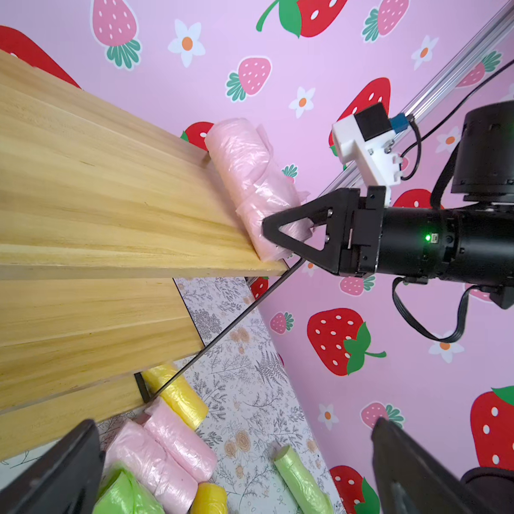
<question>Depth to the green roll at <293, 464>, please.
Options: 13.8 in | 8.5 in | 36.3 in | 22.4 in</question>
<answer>22.4 in</answer>
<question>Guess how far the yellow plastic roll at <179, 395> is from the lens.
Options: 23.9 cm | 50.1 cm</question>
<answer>50.1 cm</answer>
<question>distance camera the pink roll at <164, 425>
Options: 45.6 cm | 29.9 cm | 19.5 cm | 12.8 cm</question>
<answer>45.6 cm</answer>
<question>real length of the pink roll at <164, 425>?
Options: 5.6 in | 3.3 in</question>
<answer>5.6 in</answer>
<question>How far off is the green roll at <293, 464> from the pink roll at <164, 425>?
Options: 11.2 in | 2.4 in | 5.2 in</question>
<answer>11.2 in</answer>
